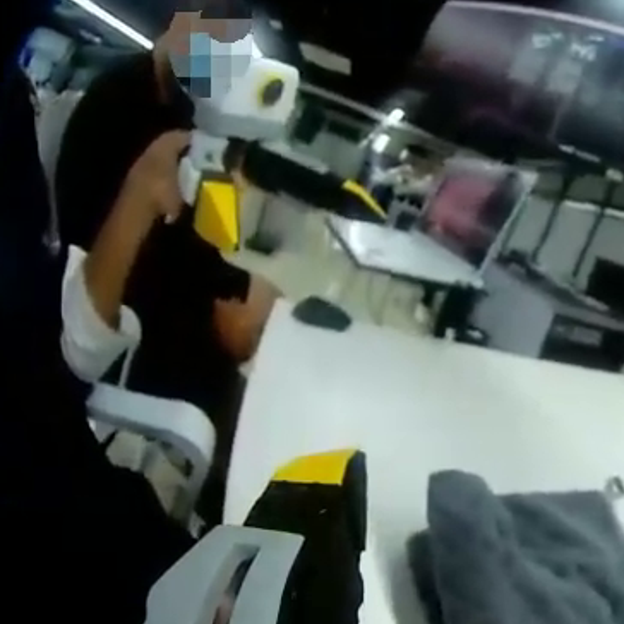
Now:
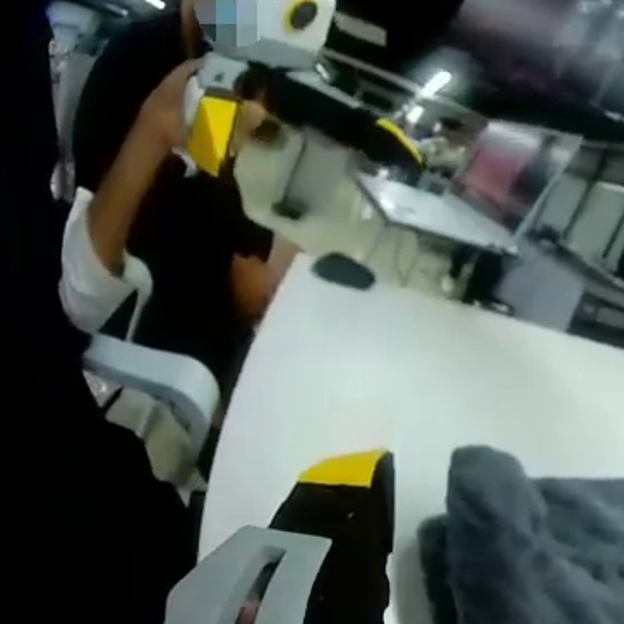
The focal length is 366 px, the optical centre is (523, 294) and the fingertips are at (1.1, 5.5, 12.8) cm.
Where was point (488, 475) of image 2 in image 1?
[459, 493]
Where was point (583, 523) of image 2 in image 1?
[546, 530]
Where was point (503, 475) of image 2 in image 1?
[472, 493]
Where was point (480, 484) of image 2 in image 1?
[453, 501]
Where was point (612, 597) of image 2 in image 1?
[574, 591]
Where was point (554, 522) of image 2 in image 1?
[519, 529]
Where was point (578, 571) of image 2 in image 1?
[542, 570]
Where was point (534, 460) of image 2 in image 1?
[499, 479]
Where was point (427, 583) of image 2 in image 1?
[417, 585]
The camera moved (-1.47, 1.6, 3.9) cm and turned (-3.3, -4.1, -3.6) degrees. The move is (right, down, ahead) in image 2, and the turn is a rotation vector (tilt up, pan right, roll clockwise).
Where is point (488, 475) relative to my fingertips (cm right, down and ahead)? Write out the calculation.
Match in image 1: (459, 493)
Lens distortion: too large to triangulate
Estimated depth: about 18.2 cm
Right of the camera: about -1.9 cm
Down from the camera: about 9.9 cm
Offset = (right, down, depth) - fingertips = (-1.9, 9.9, 18.2) - (1.1, 5.5, 12.8) = (-3.0, 4.4, 5.4) cm
Is that point where the fingertips would close? no
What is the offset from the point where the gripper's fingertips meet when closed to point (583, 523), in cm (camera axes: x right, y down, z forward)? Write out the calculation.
Match in image 1: (546, 530)
Lens distortion: too large to triangulate
Estimated depth: about 19.0 cm
Right of the camera: about 3.7 cm
Down from the camera: about 14.1 cm
Offset = (right, down, depth) - fingertips = (3.7, 14.1, 19.0) - (1.1, 5.5, 12.8) = (2.6, 8.6, 6.2) cm
Is that point where the fingertips would close? no
